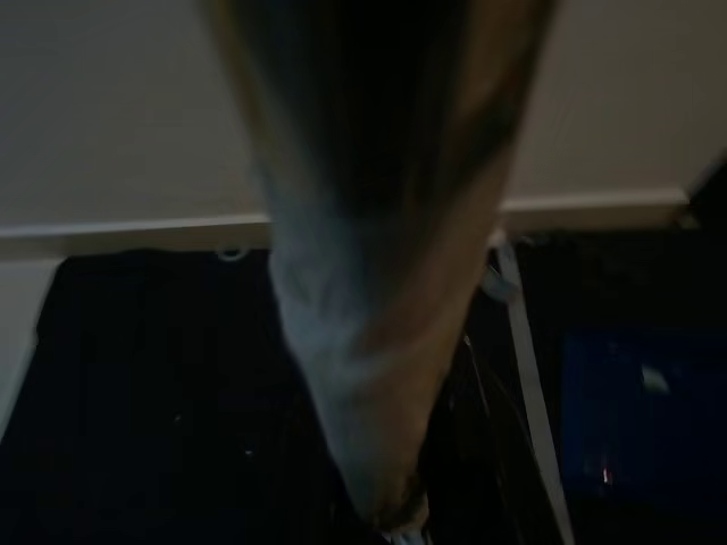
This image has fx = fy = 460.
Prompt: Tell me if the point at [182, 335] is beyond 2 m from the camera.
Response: no

